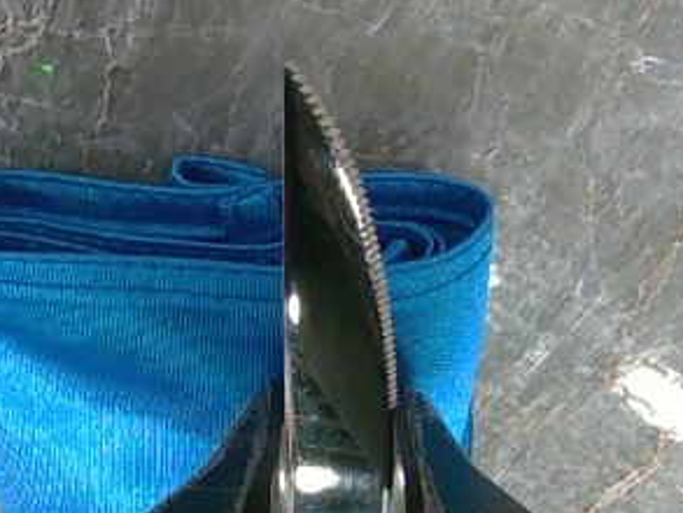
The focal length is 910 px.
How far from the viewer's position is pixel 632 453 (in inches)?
7.55

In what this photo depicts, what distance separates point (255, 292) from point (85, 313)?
0.03 meters

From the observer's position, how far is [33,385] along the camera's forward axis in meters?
0.15

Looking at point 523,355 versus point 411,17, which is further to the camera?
point 523,355

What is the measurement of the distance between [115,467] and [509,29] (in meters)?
0.10

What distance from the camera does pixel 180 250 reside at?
147 mm

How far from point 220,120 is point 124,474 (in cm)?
6.5

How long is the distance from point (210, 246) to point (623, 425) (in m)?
0.10

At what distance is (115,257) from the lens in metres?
0.14

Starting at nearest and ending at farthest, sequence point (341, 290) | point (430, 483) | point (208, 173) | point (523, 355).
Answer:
point (430, 483) → point (341, 290) → point (208, 173) → point (523, 355)

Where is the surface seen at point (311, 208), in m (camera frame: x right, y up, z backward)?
(-0.004, 0.007, -0.126)

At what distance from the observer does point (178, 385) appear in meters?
0.15

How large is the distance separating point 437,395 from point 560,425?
4.6cm

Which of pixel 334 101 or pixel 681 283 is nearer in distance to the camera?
pixel 334 101

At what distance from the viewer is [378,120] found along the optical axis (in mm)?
151

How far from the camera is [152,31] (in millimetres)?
142

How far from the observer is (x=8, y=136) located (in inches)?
5.85

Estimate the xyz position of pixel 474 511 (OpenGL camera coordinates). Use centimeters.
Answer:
(1.4, -2.6, -9.3)

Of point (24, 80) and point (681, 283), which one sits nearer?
point (24, 80)

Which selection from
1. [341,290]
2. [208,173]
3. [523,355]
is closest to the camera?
[341,290]

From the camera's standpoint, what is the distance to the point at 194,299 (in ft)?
0.48

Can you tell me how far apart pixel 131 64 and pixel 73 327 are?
0.04 metres

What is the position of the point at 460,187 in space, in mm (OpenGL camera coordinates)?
(20, 11, -150)
